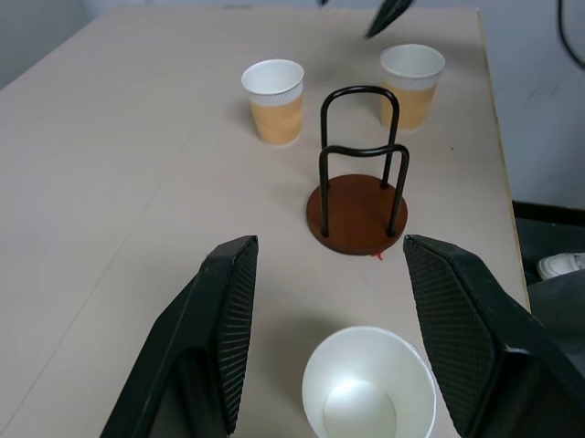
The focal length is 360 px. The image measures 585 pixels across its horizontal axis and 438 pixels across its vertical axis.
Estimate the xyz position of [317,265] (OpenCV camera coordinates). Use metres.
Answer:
(0.024, 0.042, 0.341)

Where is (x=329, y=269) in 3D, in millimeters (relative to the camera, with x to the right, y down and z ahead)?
(35, 46, 338)

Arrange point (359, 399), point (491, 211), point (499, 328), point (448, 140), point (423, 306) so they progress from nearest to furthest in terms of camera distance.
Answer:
point (499, 328)
point (423, 306)
point (359, 399)
point (491, 211)
point (448, 140)

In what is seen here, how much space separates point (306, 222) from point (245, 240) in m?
0.282

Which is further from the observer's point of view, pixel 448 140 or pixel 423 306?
pixel 448 140

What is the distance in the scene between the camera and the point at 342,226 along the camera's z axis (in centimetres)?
35.8

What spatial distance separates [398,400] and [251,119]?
0.374 m

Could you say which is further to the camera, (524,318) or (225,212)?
(225,212)

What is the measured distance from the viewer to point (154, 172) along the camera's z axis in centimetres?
43.7

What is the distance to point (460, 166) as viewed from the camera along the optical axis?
1.330ft

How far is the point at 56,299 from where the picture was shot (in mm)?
341

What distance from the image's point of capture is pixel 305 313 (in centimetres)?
31.3

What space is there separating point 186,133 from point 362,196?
253mm

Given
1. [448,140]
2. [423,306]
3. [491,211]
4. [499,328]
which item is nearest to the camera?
[499,328]

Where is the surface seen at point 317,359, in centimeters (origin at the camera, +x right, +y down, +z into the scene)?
(1.5, 8.3, 21.5)

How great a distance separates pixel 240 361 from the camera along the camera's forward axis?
3.01 inches

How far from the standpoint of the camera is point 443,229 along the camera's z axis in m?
0.357

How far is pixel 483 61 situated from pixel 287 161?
13.56 inches

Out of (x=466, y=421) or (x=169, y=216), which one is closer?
(x=466, y=421)

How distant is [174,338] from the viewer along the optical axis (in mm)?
62

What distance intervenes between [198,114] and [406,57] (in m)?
0.279

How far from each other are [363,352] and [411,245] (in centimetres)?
15.9

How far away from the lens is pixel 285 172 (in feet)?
1.372
